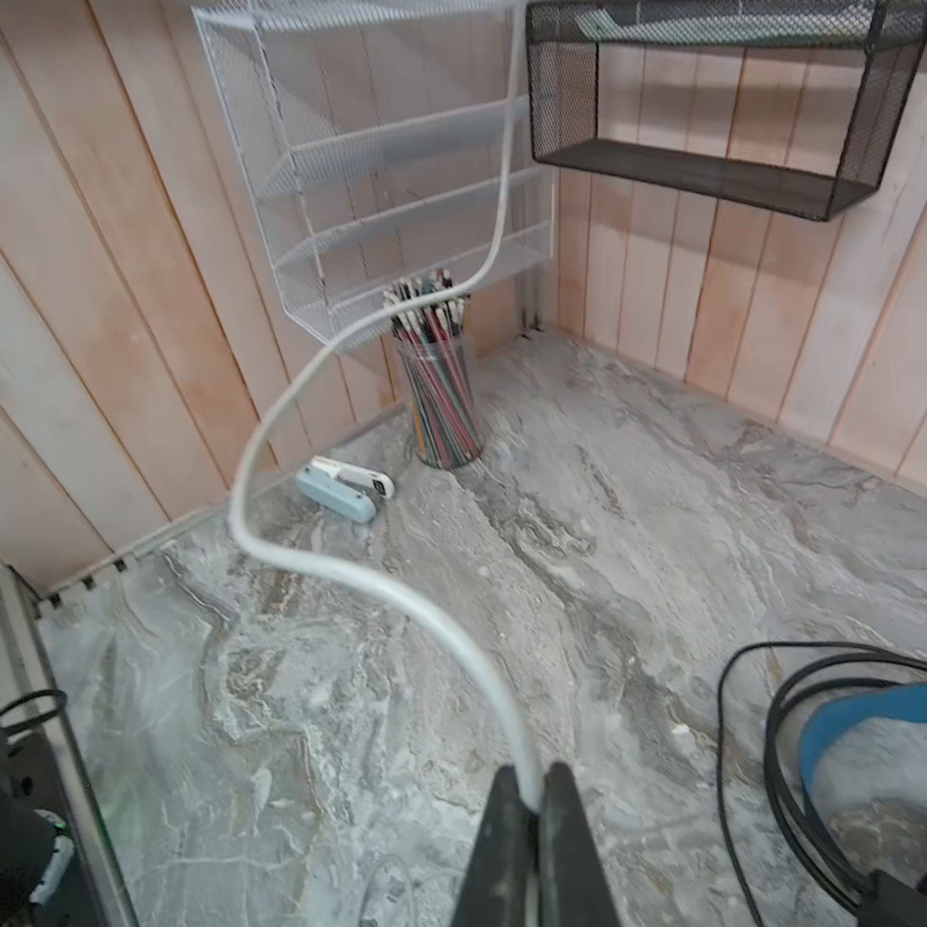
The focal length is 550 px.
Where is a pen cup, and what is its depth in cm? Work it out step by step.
Pixel: (449, 441)
Edges: (431, 341), (454, 468)
Size in pixels = √((454 − 431)² + (468 − 341)²) = 129 px
Real size ≈ 14.4 cm
Distance from the camera = focal length × real size / size in pixels = 550 × 14.4 / 129 = 61.4 cm
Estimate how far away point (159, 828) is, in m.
0.381
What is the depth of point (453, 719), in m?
0.426
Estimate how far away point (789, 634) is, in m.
0.466
